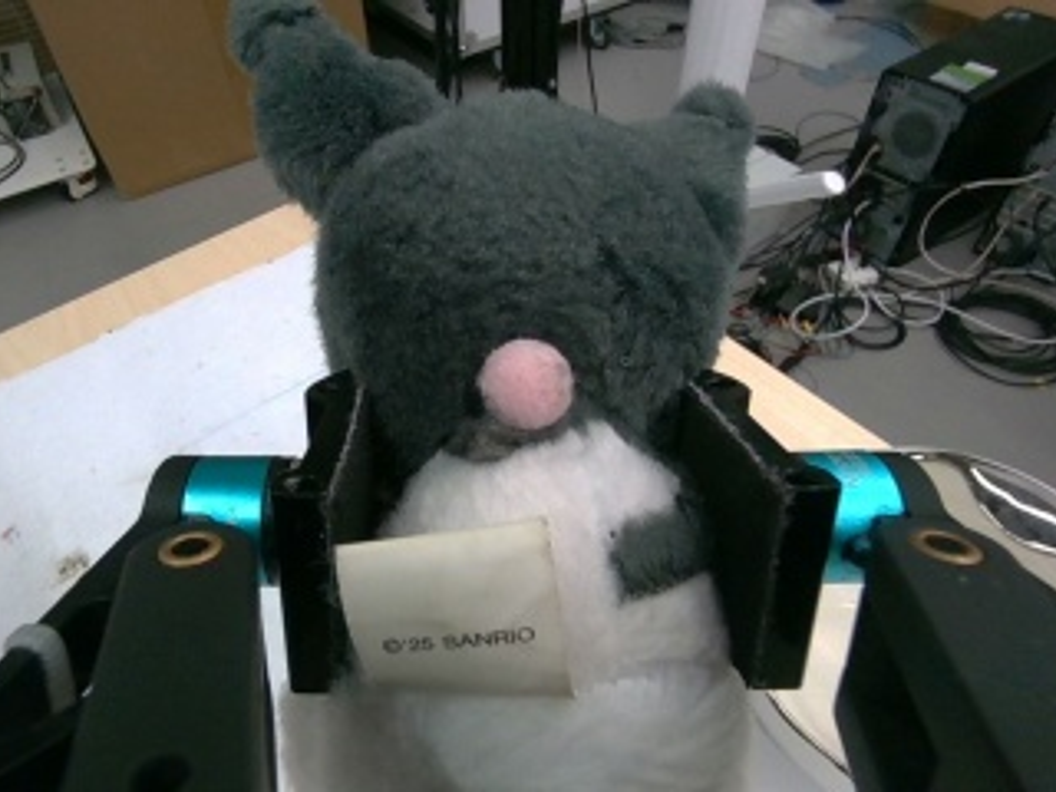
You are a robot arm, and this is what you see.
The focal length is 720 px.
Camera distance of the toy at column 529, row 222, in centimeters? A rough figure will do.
8 centimeters.
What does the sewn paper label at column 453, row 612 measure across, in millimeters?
20 millimeters.
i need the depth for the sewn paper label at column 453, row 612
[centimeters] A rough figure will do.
7 centimeters.
